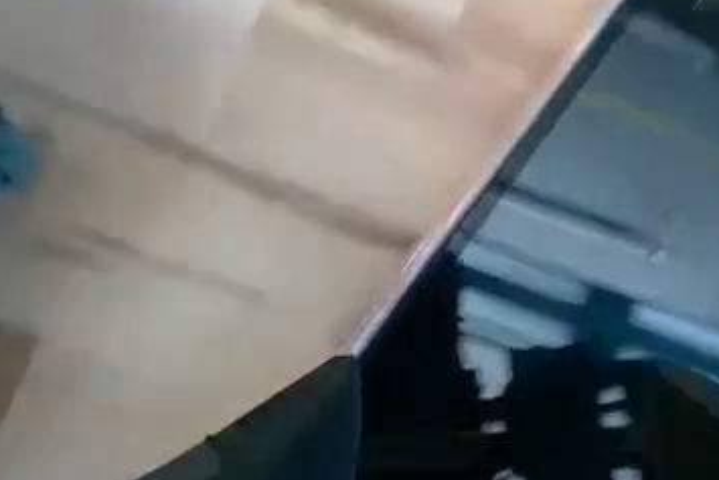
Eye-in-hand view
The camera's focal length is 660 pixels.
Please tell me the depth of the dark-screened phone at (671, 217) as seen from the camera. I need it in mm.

139

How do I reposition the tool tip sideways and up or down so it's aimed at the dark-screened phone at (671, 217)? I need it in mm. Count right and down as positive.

[+37, -19]

